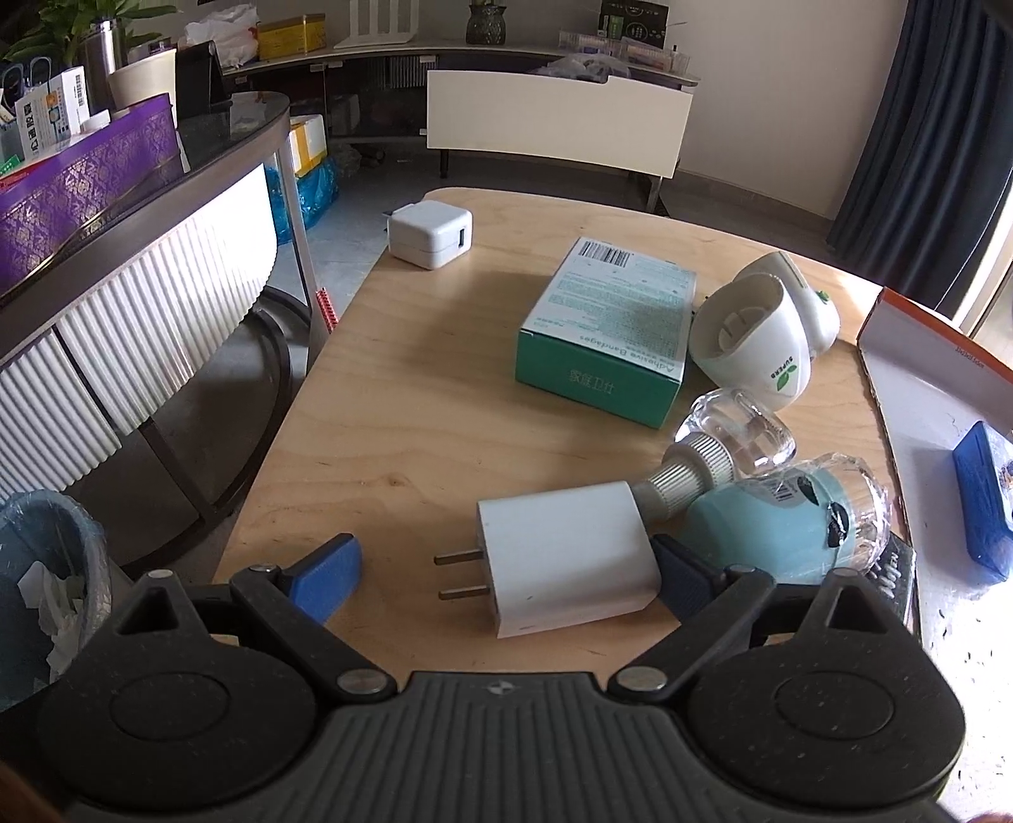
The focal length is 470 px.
Which is farther from the spot the photo was taken from, the green bandage box or the white two-prong charger @ (561, 563)?
green bandage box

Determine whether the green bandage box is narrower than 0.1 m. (yes/no)
yes

What depth would a depth sensor at the camera report for the wooden table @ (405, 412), in metres?
0.195

How far from the wooden table is the green bandage box @ (604, 335), in metres?
0.088

Straight-line distance, the white cube charger @ (430, 233) to the ribbed cabinet @ (127, 330), in metres?
0.285

